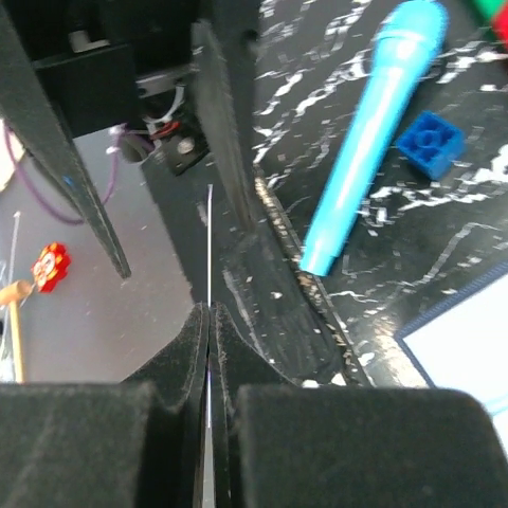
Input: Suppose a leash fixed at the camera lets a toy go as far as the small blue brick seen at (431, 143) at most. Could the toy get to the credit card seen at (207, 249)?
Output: no
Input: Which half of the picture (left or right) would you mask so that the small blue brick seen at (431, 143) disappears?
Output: right
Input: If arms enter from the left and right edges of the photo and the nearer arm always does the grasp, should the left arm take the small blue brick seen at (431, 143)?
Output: no
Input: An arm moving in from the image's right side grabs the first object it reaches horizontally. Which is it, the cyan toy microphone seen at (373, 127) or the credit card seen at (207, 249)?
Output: the cyan toy microphone
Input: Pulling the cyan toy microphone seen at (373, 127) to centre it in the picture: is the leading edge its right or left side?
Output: left
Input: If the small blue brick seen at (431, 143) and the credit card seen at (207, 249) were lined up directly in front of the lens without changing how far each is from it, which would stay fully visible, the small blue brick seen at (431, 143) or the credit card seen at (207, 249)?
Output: the small blue brick
